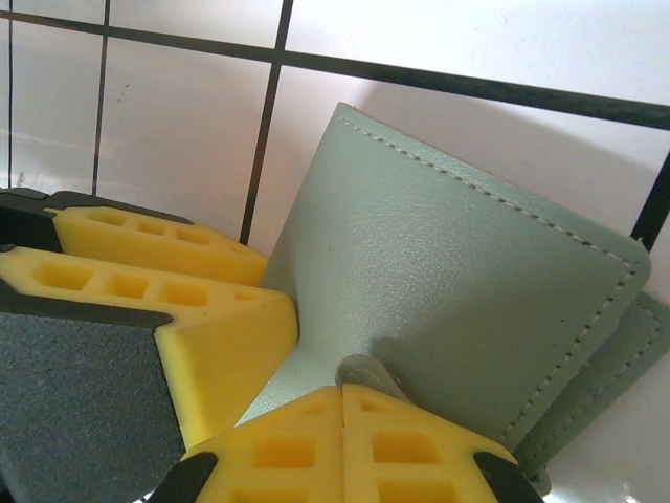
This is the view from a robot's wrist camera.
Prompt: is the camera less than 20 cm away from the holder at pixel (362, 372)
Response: Yes.

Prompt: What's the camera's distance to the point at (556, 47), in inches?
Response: 3

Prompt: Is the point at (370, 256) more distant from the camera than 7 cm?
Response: Yes.

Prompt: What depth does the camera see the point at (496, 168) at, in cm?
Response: 9

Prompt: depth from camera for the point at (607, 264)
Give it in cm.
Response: 7

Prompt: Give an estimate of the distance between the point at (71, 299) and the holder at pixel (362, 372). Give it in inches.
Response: 2

